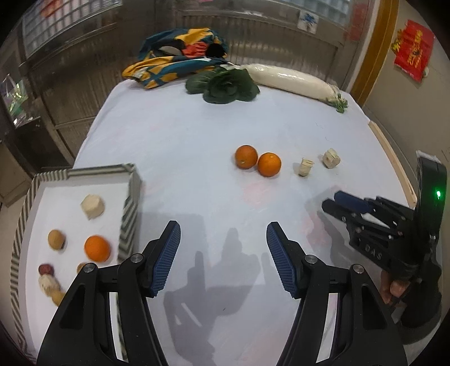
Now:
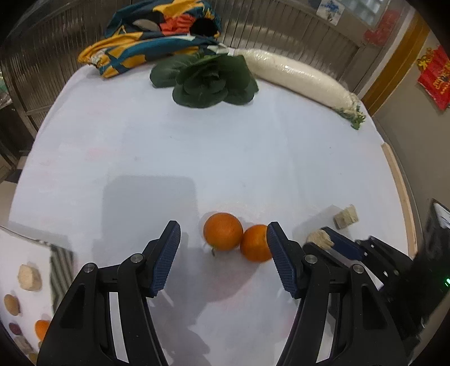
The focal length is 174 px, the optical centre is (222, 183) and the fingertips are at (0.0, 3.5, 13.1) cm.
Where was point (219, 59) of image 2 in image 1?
[230, 72]
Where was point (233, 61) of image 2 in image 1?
[240, 73]
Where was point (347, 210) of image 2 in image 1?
[328, 151]
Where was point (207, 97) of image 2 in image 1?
[226, 98]
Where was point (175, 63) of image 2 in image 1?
[202, 77]
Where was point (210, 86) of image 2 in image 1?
[227, 91]
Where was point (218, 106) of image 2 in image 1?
[233, 103]
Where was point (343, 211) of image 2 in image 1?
[326, 153]
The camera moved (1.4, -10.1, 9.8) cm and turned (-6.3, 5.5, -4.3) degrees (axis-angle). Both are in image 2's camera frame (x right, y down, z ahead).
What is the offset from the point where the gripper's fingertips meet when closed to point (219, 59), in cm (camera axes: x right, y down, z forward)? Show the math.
In image 1: (230, 72)
Lens distortion: too large to triangulate
Estimated depth ≈ 19.2 cm
Right of the camera ≈ -0.5 cm
Down from the camera ≈ -17.0 cm
Offset = (right, down, depth) - fingertips = (-0.5, -17.0, 19.2) - (0.0, 3.5, 13.1) = (-0.5, -20.5, 6.1) cm
Would closing now pinch that exact spot? no
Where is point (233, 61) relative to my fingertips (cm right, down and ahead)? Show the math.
In image 1: (240, 73)
Lens distortion: too large to triangulate
Estimated depth ≈ 19.3 cm
Right of the camera ≈ 1.4 cm
Down from the camera ≈ -16.7 cm
Offset = (right, down, depth) - fingertips = (1.4, -16.7, 19.3) - (0.0, 3.5, 13.1) = (1.4, -20.2, 6.2) cm
Would closing now pinch that exact spot? no
